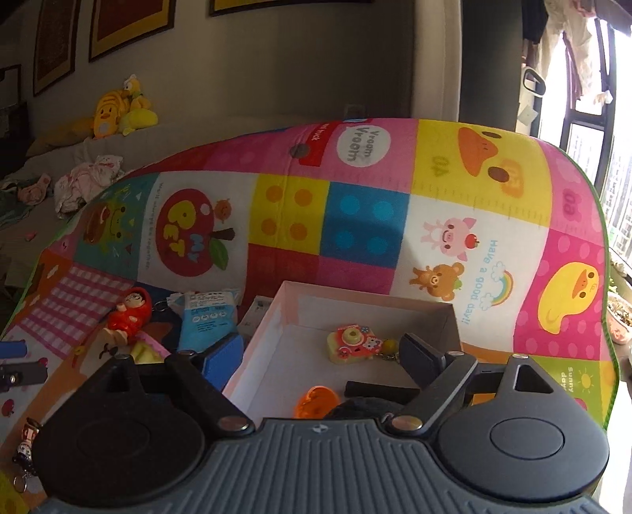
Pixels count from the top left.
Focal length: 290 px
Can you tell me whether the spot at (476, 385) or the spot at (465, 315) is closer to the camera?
the spot at (476, 385)
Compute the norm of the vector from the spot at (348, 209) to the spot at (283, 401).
~233 mm
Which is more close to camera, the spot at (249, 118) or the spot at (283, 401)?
the spot at (283, 401)
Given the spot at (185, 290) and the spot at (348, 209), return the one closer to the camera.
the spot at (348, 209)
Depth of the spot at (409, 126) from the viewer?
~375 mm
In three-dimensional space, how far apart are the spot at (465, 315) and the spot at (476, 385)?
~330 mm
